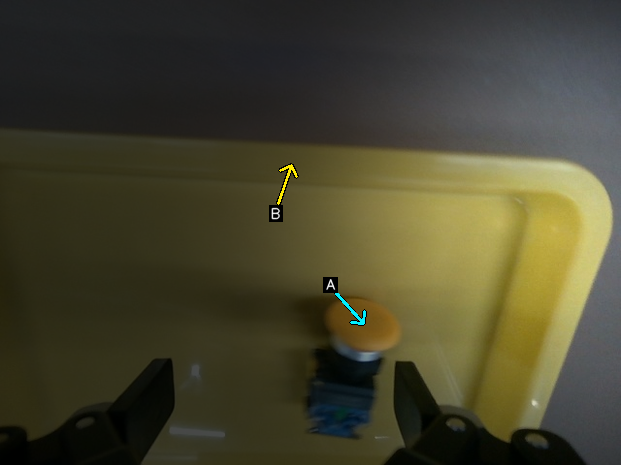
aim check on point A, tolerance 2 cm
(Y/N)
N

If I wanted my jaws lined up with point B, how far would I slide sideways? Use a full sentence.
The side-to-side move that centers the gripper on point B is 0.2 cm right.

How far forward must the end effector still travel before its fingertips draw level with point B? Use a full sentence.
Measured along the approach axis, the fingertips are short of point B by 0.6 cm.

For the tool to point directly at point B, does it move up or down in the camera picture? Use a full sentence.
Going by the hand-eye camera, the hand must shift toward point B up.

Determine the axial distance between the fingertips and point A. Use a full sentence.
Point A lies ahead of the gripper tips, along the gripper axis, by 3.6 cm.

